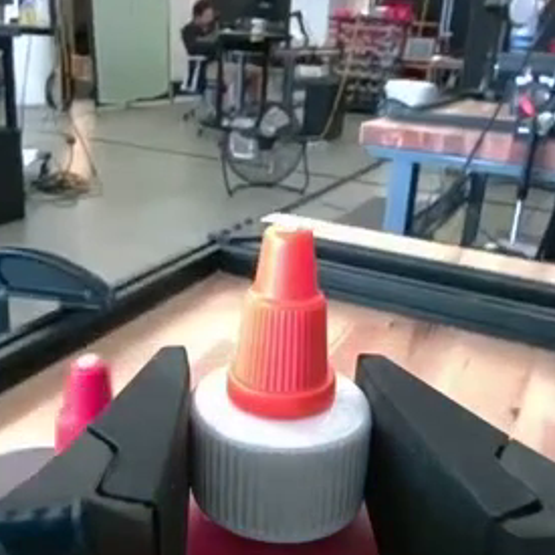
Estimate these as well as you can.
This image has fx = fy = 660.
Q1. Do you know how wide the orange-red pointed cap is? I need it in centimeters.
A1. 1.2 centimetres

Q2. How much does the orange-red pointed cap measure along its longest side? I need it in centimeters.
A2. 2.6 centimetres

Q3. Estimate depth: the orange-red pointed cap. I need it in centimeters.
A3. 8.9 centimetres

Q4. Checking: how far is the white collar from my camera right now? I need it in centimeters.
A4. 8.5 centimetres

